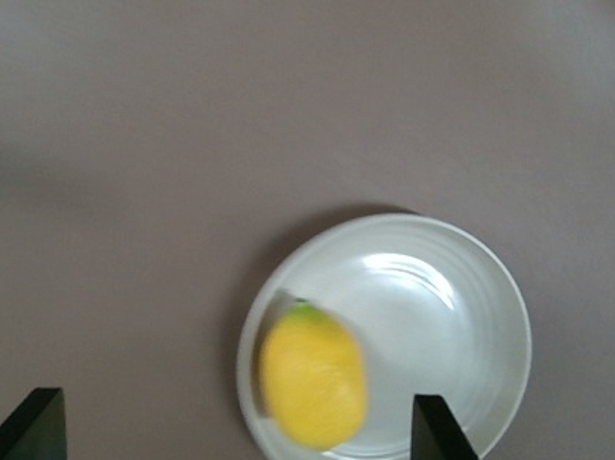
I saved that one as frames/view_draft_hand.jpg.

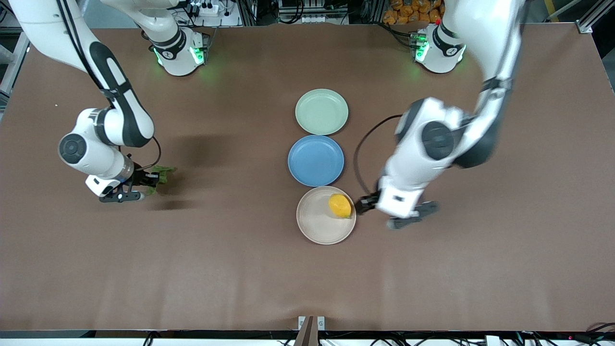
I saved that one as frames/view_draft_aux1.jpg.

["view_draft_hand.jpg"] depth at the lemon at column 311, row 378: 34 centimeters
